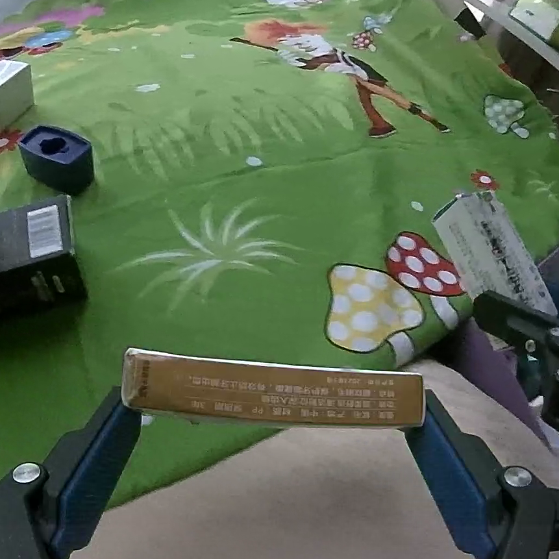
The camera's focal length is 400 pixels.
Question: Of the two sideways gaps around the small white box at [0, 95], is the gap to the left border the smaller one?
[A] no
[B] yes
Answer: [B]

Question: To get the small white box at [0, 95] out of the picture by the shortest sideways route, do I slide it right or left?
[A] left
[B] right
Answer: [A]

